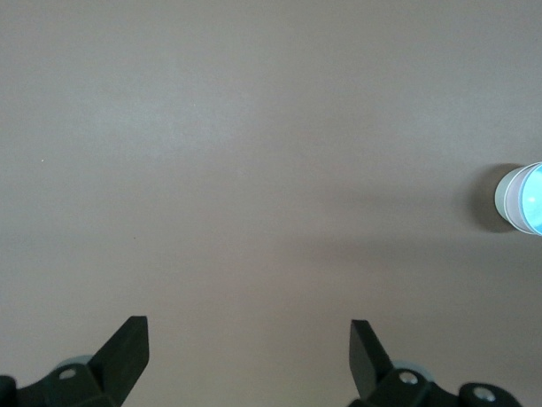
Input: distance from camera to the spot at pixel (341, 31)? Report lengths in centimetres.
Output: 56.1 cm
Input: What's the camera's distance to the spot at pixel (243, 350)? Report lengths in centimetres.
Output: 63.6 cm
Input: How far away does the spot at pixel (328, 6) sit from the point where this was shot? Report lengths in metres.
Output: 0.556 m
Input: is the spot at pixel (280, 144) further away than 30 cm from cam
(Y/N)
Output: Y
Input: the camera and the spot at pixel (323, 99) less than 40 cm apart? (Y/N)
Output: N
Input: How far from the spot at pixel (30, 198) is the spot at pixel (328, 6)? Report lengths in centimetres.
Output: 60.8 cm
